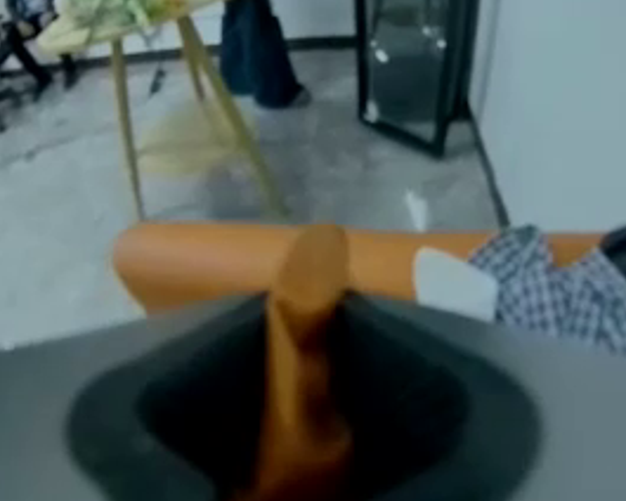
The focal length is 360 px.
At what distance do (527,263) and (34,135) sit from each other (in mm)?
2181

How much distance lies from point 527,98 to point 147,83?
185.9 cm

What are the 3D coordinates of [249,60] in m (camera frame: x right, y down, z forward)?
(-0.262, -0.740, 1.259)

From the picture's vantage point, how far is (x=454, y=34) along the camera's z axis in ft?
2.58

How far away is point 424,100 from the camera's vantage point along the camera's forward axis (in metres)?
1.04

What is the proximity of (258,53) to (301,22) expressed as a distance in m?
0.56

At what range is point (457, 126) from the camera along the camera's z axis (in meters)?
1.23

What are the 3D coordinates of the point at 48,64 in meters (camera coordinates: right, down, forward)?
(-1.932, -1.165, 1.951)

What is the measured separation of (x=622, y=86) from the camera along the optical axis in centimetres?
34.2

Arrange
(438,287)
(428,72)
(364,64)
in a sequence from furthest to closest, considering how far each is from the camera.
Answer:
(364,64) > (428,72) > (438,287)

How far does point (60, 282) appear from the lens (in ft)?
3.46

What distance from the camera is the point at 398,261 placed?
36.3cm

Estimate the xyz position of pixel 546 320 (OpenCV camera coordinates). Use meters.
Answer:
(0.187, 0.068, 0.275)

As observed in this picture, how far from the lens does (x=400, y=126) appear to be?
3.908 ft

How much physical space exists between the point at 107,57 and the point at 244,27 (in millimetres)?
1384

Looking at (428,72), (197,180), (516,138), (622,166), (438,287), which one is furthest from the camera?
(197,180)

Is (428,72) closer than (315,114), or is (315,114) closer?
(428,72)

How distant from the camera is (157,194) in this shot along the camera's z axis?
4.025 ft

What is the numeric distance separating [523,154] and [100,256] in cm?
124.8

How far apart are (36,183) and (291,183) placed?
115.8 cm

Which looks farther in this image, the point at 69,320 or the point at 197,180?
the point at 197,180

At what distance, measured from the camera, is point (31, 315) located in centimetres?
99.1

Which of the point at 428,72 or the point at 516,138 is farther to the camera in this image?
the point at 428,72
